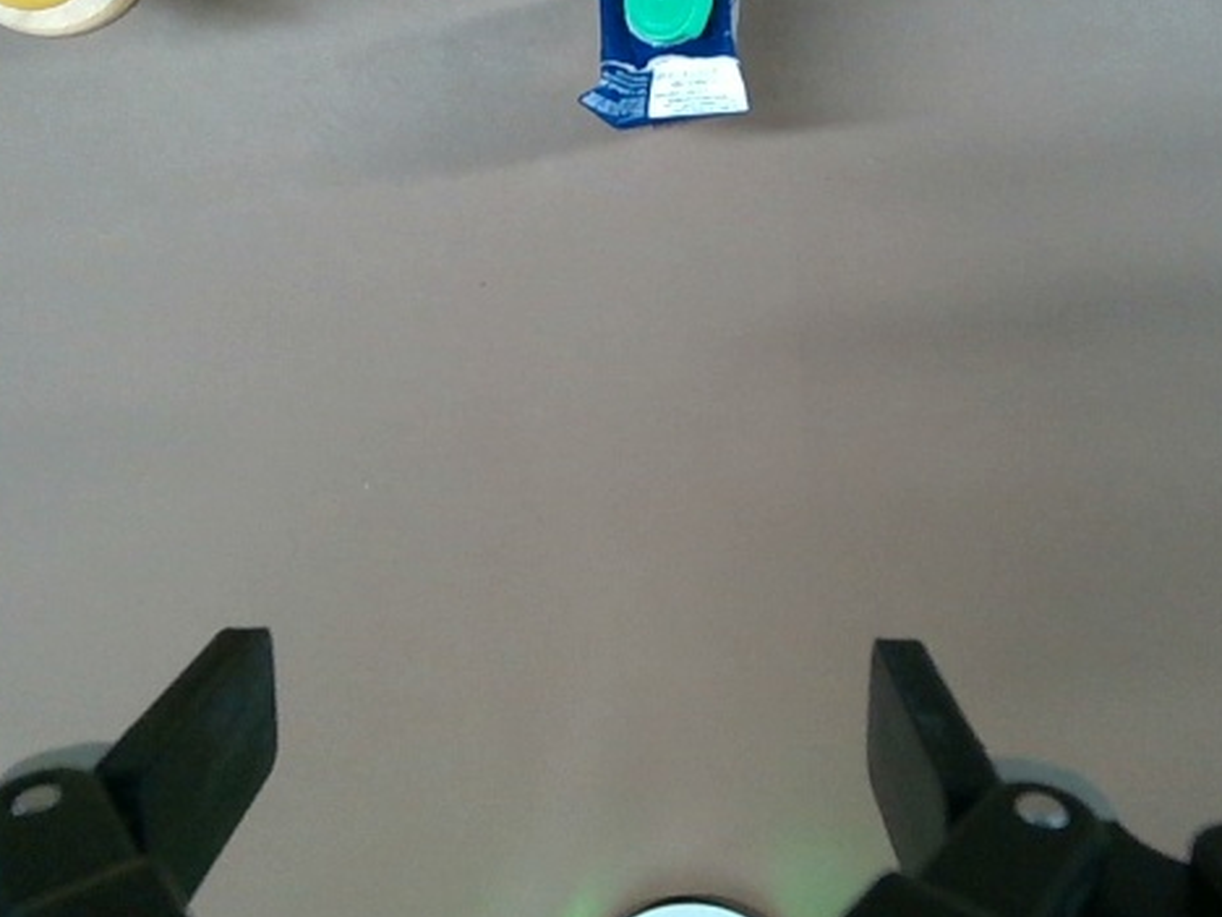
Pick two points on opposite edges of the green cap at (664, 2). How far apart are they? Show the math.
Real size: about 3.4 cm
Edge pixels: (625, 2), (711, 2)
Size in pixels = 711 - 625 = 86 px
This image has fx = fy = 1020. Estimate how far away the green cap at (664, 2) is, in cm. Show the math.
Depth = focal length * real size / size in pixels = 1020 * 3.4 / 86 = 40.3 cm
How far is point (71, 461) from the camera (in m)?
0.659
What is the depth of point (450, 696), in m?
0.686
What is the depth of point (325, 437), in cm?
64.9
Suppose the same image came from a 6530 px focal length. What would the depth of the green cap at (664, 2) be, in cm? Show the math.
Depth = focal length * real size / size in pixels = 6530 * 3.4 / 86 = 258.2 cm
